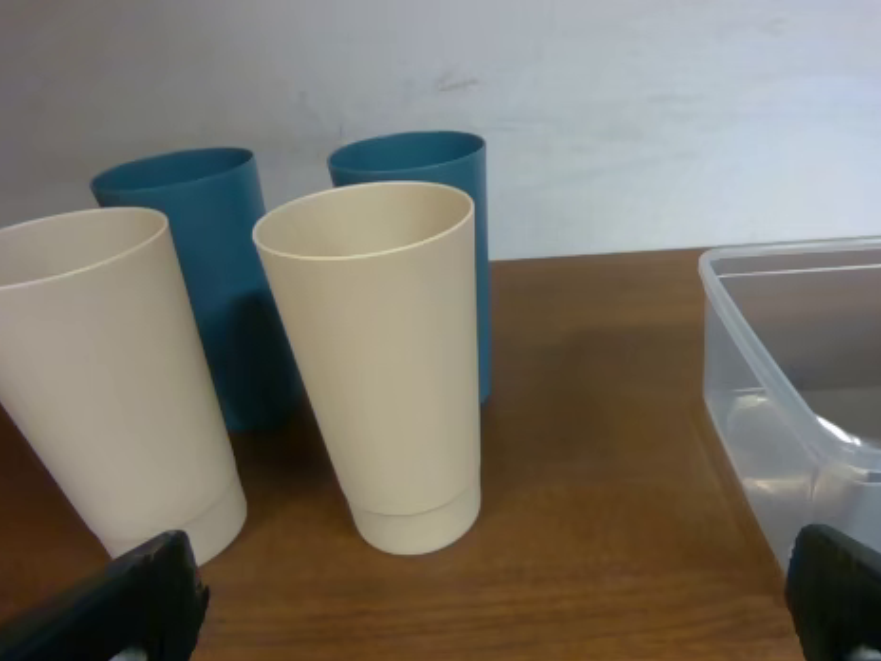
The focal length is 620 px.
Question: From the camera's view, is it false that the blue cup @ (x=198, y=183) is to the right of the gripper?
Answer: Yes

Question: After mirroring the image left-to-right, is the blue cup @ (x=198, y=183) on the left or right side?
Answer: Right

